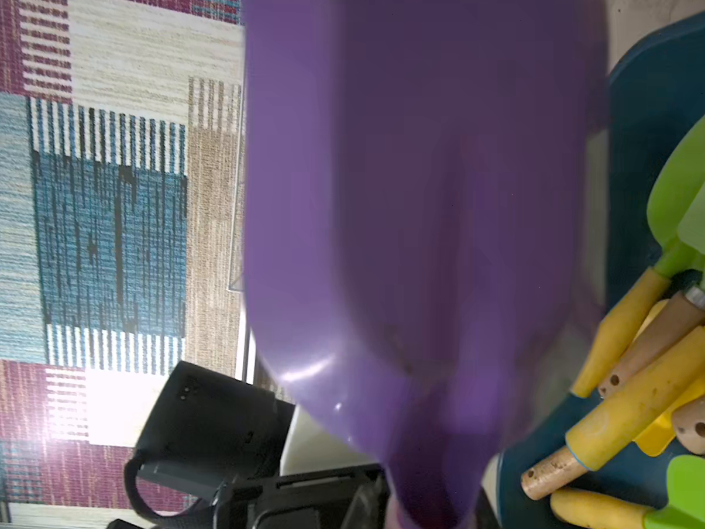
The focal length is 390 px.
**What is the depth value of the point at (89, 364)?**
74.8 cm.

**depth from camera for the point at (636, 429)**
20.8 cm.

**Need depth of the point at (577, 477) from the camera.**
30.3 cm.

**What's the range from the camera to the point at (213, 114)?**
64.3 cm.

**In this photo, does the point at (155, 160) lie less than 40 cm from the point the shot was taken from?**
No.

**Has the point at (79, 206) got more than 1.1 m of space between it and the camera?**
No.

